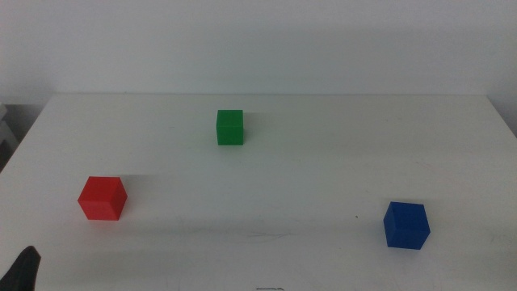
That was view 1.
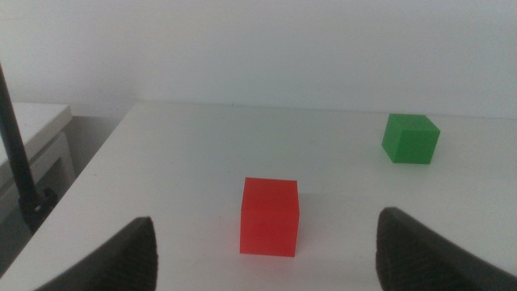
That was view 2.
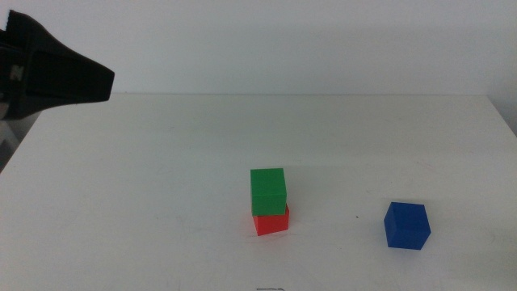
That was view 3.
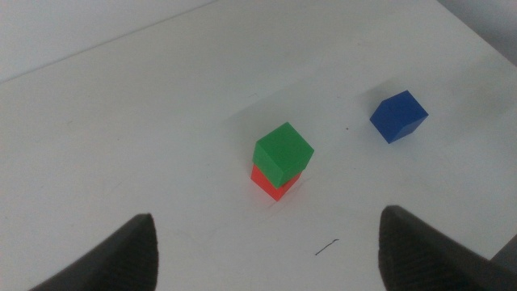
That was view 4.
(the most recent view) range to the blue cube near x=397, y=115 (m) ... 0.527
